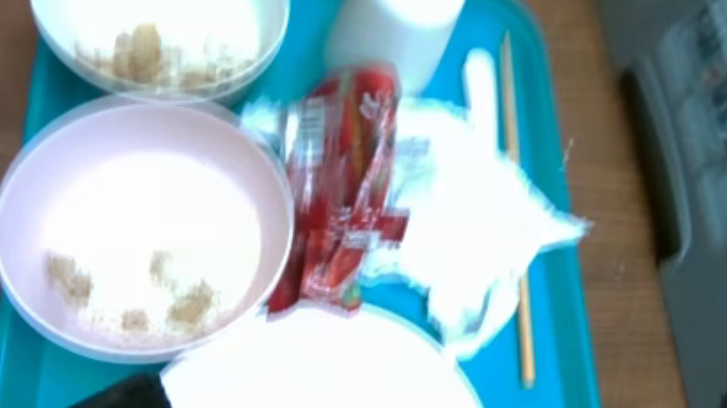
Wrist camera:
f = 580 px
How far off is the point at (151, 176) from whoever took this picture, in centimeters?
31.1 centimeters.
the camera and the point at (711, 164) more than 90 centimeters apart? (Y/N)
N.
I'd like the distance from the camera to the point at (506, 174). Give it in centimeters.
33.3 centimeters.
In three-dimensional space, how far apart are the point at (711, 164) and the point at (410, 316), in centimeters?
21.8 centimeters.
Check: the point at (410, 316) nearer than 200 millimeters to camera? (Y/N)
N.
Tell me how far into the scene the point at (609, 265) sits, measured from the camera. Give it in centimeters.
37.3 centimeters.
